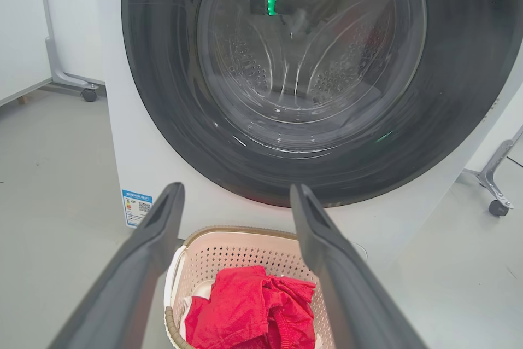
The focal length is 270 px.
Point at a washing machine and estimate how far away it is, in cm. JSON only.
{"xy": [309, 69], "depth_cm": 39.2}
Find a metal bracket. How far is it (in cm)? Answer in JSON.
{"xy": [486, 175], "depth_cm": 94.9}
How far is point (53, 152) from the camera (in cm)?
69.9
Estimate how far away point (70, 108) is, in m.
0.919
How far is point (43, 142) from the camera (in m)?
0.724
